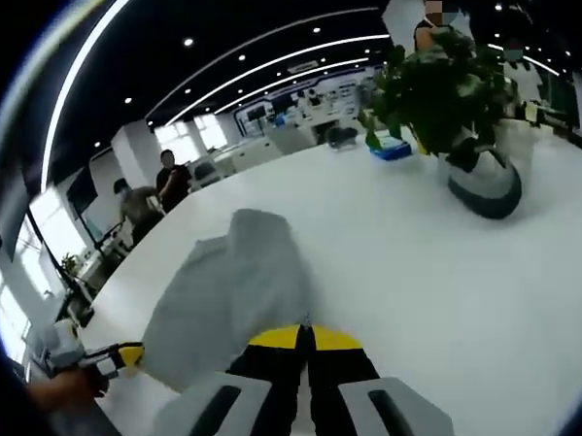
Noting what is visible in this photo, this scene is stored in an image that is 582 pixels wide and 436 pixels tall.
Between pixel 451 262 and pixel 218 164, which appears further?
pixel 218 164

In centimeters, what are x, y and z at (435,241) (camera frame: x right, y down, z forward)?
(18.6, 2.8, 21.6)

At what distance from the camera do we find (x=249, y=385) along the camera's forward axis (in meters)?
0.051

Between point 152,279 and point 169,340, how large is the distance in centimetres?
27.7

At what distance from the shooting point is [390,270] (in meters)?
0.213

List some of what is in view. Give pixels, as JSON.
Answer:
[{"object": "towel", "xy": [232, 293]}]

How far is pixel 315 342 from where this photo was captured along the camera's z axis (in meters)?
0.085

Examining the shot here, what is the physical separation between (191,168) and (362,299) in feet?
8.813

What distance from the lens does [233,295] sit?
26.4cm

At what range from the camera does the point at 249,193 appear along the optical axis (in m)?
0.702

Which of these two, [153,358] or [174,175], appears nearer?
[153,358]

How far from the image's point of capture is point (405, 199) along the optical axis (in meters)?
0.321

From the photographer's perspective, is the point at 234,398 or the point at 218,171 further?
the point at 218,171

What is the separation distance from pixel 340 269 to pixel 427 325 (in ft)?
0.425

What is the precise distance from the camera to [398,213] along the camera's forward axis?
298 mm

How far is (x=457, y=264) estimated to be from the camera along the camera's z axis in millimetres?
173

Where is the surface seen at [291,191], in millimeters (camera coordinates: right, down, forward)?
(0, -71, 555)

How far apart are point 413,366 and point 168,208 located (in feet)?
8.529
